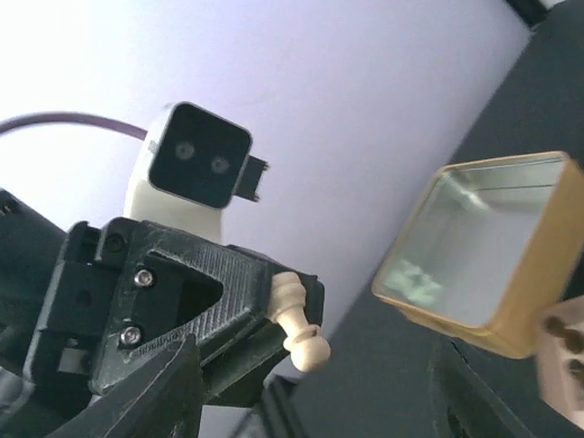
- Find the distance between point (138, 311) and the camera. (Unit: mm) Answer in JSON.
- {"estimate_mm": 165}
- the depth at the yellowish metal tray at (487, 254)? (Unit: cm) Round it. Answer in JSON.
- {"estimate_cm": 47}
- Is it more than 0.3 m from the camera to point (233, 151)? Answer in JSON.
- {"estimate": false}
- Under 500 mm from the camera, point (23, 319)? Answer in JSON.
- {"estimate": true}
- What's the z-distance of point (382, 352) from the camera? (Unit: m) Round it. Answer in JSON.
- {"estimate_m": 0.52}
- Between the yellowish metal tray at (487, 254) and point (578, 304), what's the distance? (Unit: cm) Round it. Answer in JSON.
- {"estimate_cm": 15}
